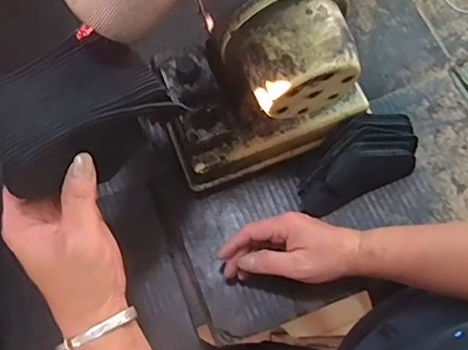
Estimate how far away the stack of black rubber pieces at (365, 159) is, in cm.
55.8
